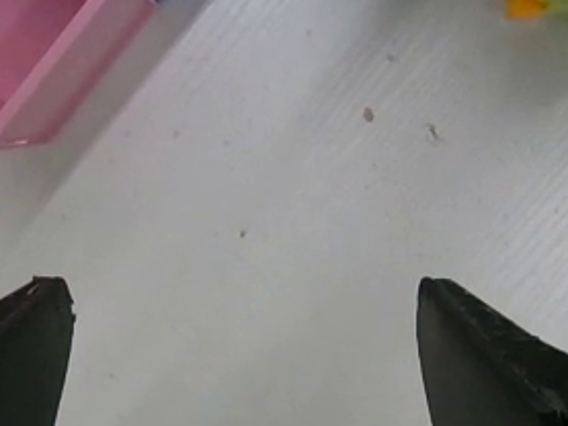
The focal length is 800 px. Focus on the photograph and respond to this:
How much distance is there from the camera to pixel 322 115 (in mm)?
327

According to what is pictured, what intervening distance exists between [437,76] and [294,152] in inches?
2.58

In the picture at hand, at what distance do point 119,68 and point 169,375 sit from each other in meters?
0.13

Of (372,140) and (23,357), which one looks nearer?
(23,357)

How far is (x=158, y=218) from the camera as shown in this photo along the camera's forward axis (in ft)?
1.08

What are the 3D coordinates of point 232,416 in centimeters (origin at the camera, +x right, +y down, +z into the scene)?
(-2.2, 8.6, 34.0)

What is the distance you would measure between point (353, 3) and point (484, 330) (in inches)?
9.16

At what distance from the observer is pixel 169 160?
328 millimetres

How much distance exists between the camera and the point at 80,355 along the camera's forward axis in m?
0.34

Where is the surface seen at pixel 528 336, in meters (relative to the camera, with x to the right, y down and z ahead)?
(0.033, 0.017, 0.111)

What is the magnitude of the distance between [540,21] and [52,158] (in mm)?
206

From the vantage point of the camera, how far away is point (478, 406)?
0.10 metres

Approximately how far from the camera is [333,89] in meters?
0.33

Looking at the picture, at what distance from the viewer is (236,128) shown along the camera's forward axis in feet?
1.07

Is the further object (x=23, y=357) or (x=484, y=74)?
(x=484, y=74)

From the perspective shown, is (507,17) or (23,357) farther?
(507,17)

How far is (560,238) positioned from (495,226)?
2.8 cm

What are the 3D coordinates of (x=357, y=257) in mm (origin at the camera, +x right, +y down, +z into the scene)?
(30, 18, 333)

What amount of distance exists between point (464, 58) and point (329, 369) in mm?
140

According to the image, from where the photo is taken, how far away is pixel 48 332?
0.14 m

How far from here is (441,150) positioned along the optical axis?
32.9 centimetres
